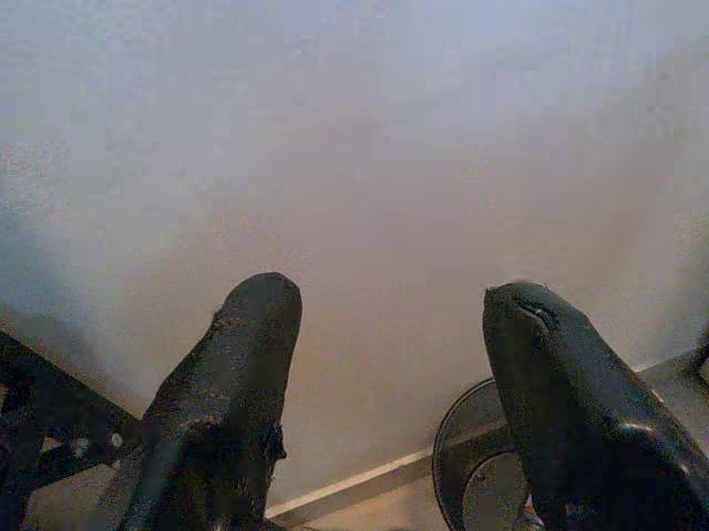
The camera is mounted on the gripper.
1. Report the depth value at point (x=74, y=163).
about 26.5 centimetres
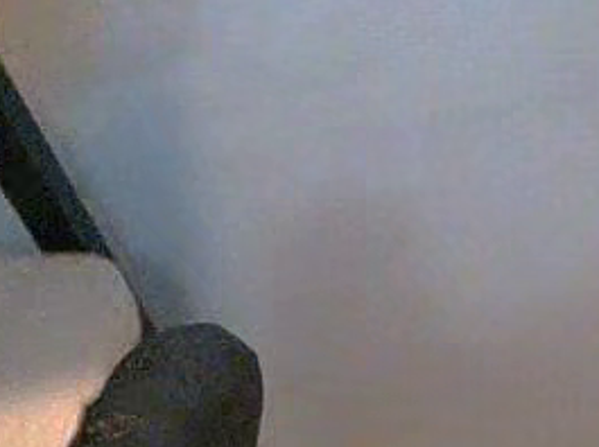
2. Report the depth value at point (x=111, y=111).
about 40.8 centimetres
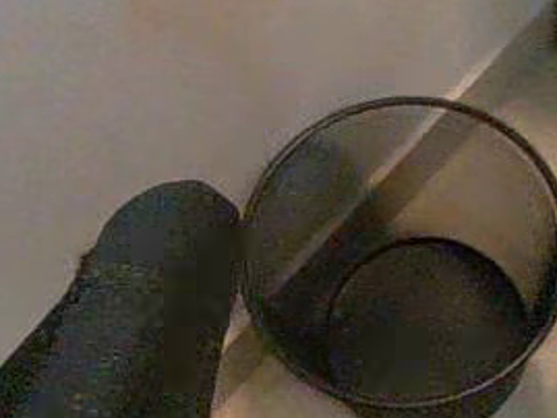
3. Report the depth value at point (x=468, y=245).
about 83.8 centimetres
